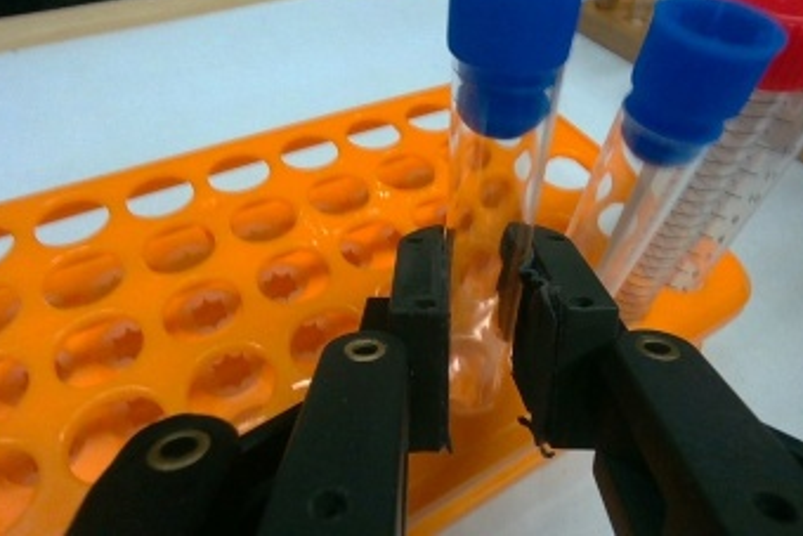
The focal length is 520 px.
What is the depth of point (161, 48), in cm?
29.5
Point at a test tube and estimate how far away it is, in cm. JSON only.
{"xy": [513, 8], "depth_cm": 5.1}
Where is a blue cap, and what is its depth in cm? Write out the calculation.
Location: (714, 41)
Edges: (636, 62), (747, 101)
Size in the image = sqrt((747 - 636)**2 + (101 - 62)**2) = 118 px
Physical size ~ 1.3 cm
Distance = focal length * physical size / size in the image = 520 * 1.3 / 118 = 5.7 cm
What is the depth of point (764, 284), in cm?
20.1
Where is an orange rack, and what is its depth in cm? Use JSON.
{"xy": [149, 291], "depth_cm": 12.4}
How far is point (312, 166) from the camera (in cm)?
17.1
